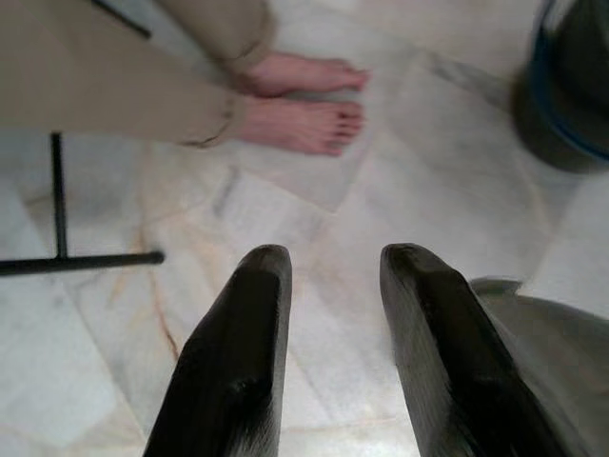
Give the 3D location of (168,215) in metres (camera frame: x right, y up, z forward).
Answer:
(-0.263, 0.021, 0.728)

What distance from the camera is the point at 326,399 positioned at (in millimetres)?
649

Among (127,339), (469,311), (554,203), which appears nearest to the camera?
(469,311)

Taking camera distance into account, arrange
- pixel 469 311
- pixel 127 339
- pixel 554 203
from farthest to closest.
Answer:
1. pixel 127 339
2. pixel 554 203
3. pixel 469 311

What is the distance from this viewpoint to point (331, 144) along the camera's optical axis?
0.668 m

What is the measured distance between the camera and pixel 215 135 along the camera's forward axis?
0.556 metres

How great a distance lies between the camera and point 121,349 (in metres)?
0.728

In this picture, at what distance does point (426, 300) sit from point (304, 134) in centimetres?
60.5

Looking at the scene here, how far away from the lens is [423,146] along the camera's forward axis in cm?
65.9

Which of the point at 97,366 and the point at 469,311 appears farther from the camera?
the point at 97,366

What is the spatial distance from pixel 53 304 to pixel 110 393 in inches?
8.36

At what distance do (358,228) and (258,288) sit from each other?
0.603 meters

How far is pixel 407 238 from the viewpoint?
0.653 m

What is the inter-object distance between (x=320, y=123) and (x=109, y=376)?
2.003 feet

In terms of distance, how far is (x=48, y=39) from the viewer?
0.953ft

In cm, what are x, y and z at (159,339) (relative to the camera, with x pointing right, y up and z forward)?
(-27.6, -20.9, 71.6)

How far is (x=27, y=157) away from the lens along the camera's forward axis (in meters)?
0.841

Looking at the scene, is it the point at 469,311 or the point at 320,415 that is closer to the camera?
the point at 469,311

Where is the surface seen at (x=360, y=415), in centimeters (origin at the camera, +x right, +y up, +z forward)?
(8.6, -31.3, 63.9)

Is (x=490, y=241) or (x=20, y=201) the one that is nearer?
(x=490, y=241)

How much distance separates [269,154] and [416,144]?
0.257 m

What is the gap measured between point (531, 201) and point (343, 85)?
14.24 inches

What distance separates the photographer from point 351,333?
65.1 centimetres
